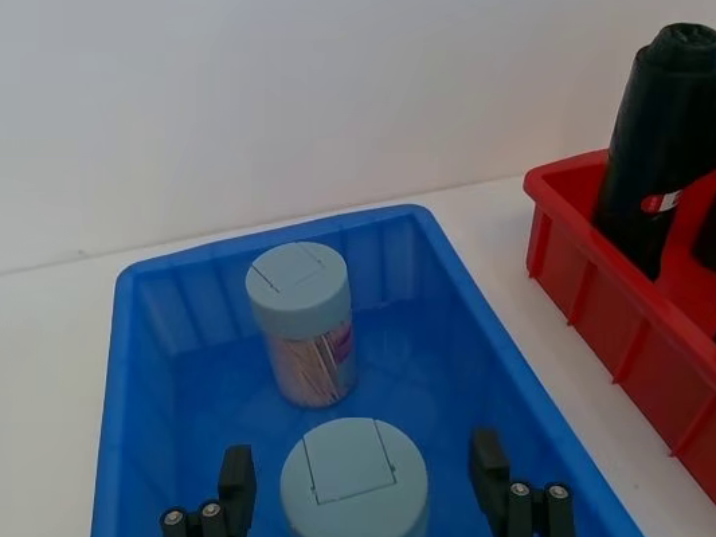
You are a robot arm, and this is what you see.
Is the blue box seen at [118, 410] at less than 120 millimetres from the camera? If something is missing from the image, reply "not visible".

Nope

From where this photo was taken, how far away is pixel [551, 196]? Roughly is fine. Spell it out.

Three hundred eight millimetres

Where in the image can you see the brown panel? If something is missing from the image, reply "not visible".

not visible

